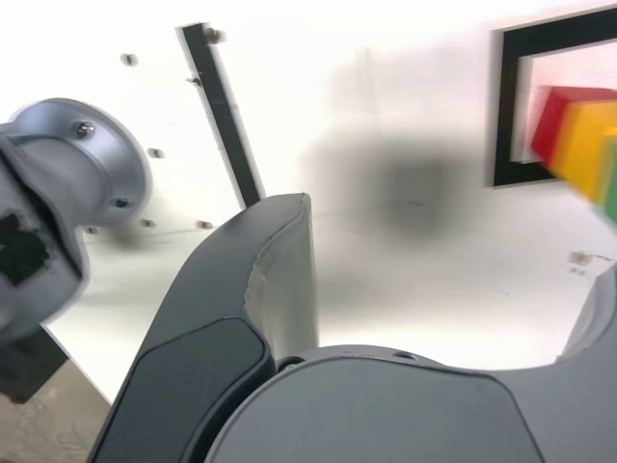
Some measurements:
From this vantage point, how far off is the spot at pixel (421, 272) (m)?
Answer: about 0.332 m
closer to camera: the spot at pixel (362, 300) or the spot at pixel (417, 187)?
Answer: the spot at pixel (417, 187)
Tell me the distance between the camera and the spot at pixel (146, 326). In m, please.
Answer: about 0.413 m
